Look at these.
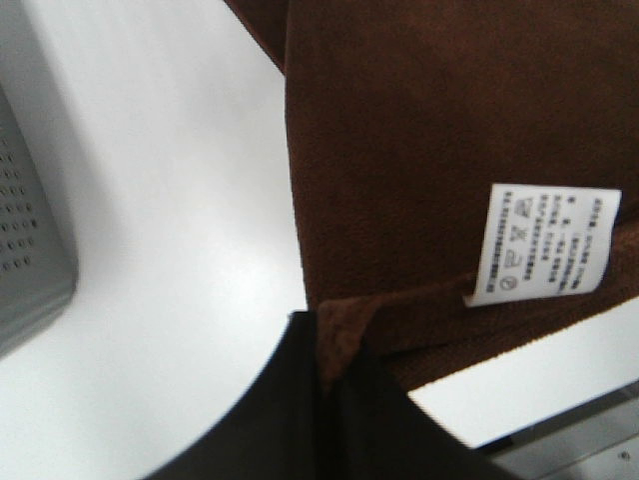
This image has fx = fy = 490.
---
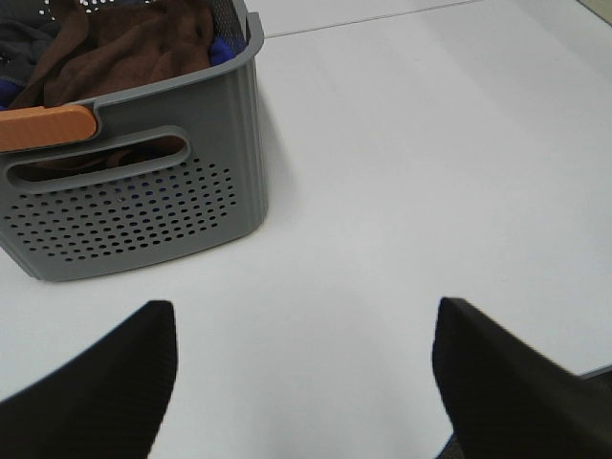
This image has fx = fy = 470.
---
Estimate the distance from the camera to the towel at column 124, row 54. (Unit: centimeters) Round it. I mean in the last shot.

48

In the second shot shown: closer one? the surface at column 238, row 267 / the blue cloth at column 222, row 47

surface at column 238, row 267

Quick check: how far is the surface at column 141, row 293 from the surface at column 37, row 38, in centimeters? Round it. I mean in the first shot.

18

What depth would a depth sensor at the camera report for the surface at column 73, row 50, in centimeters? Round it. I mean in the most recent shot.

49

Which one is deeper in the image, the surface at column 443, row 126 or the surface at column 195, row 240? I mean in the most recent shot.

surface at column 443, row 126

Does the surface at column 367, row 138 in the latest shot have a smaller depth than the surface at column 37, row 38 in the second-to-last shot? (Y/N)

N.

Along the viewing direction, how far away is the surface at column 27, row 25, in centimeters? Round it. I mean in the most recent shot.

54

